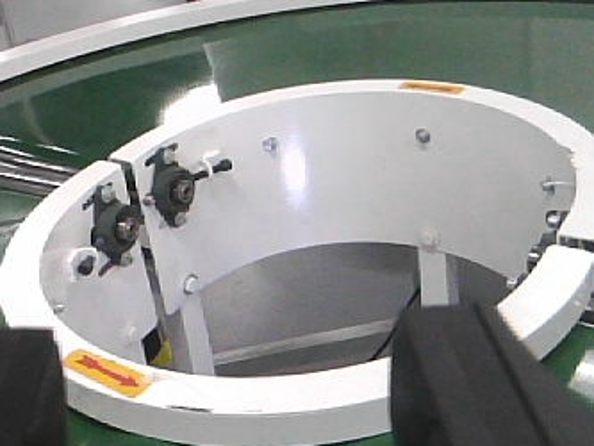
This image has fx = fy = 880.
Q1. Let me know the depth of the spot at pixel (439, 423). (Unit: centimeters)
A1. 10cm

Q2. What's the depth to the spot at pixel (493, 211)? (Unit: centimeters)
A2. 106cm

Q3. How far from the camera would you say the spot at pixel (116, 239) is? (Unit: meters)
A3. 0.98m

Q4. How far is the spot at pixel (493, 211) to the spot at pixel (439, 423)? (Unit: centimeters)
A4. 98cm

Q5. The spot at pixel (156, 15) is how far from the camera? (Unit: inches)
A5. 61in

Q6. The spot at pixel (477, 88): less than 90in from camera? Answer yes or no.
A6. Yes

